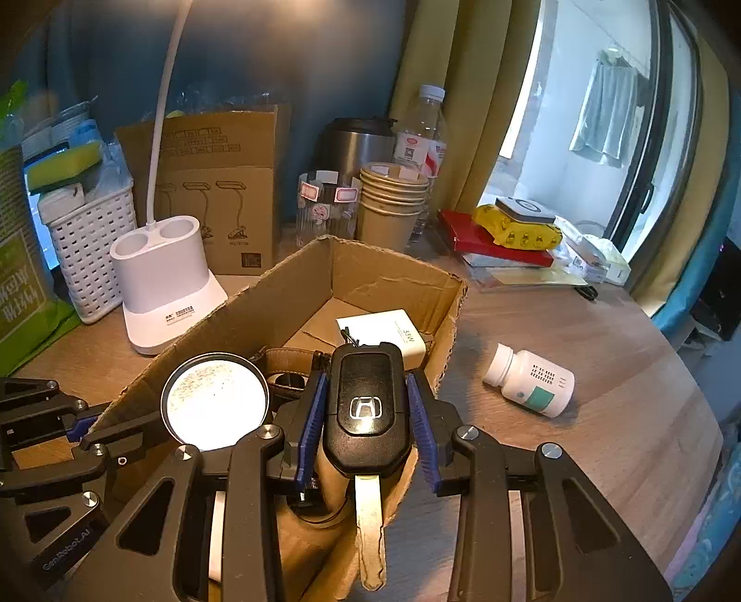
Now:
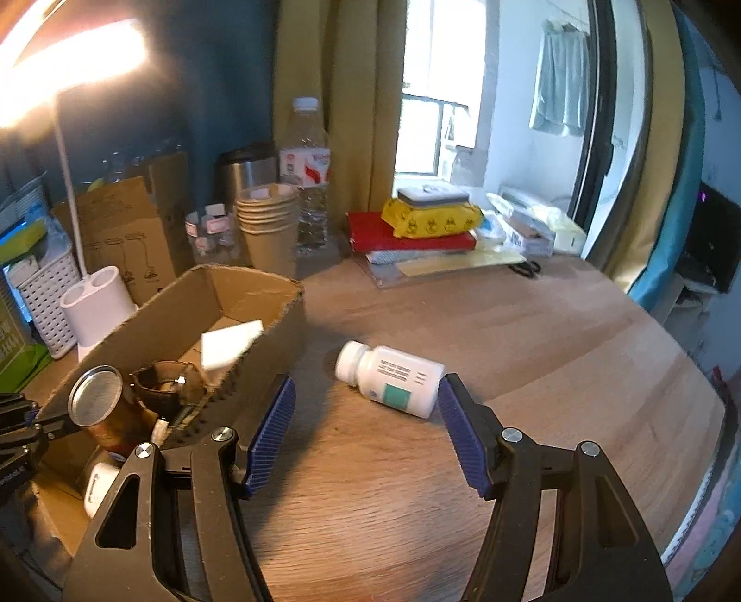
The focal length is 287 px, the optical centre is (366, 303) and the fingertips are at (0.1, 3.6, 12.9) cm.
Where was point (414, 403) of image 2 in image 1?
[553, 404]
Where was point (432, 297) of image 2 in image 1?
[525, 306]
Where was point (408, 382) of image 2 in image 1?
[553, 386]
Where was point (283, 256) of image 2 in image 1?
[402, 242]
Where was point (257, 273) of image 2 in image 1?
[403, 258]
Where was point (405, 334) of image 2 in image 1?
[515, 339]
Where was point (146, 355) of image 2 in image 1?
[256, 339]
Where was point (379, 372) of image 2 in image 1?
[532, 376]
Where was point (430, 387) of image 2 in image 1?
[568, 391]
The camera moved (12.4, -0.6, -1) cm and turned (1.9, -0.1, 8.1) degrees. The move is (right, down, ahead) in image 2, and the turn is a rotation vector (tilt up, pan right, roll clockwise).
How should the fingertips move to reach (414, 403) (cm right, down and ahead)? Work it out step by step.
Same point in image 1: (553, 404)
Lens distortion: too large to triangulate
Estimated depth ≈ 18.2 cm
Right of the camera ≈ 3.2 cm
Down from the camera ≈ 6.7 cm
From the fingertips = (right, down, depth) − fingertips = (3.2, 6.7, 18.2) − (0.1, 3.6, 12.9) = (3.1, 3.1, 5.3) cm
Between the fingers? no
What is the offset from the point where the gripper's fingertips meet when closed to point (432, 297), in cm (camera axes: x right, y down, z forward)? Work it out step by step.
Same point in image 1: (525, 306)
Lens distortion: too large to triangulate
Estimated depth ≈ 33.3 cm
Right of the camera = (x − centre x) × depth / focal length = (432 − 366) × 33.3 / 287 = 7.7 cm
Down from the camera = (y − centre y) × depth / focal length = (297 − 303) × 33.3 / 287 = -0.7 cm
From the fingertips = (right, down, depth) − fingertips = (7.7, -0.7, 33.3) − (0.1, 3.6, 12.9) = (7.6, -4.3, 20.4) cm
Between the fingers? no
